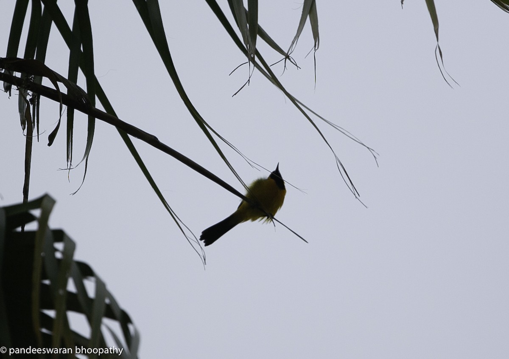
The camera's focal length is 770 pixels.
the bird @ 251,211 depth	124 cm
